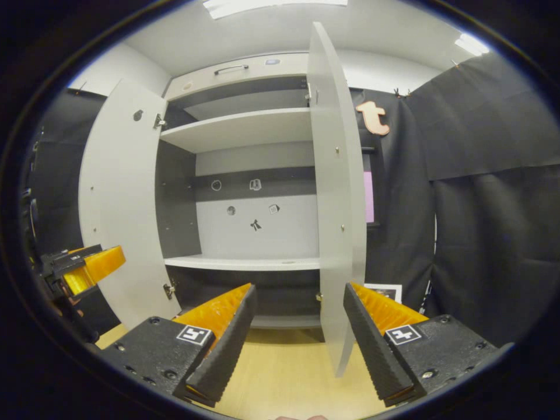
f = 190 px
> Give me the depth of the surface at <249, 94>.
8.2 inches
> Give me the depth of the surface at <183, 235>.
10.1 inches
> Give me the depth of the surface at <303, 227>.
11.2 inches
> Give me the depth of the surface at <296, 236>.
11.3 inches
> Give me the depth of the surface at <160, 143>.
7.8 inches
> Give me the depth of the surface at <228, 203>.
11.7 inches
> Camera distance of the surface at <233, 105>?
9.4 inches
